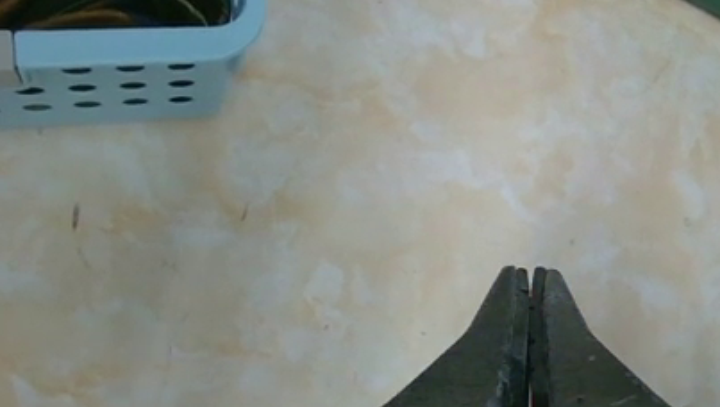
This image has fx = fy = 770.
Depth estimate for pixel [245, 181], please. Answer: About 312 mm.
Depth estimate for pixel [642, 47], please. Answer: About 371 mm.
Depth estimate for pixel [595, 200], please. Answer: About 340 mm.
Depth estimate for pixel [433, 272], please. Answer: About 316 mm.
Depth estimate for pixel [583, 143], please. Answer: About 347 mm.
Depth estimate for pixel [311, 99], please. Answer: About 327 mm.
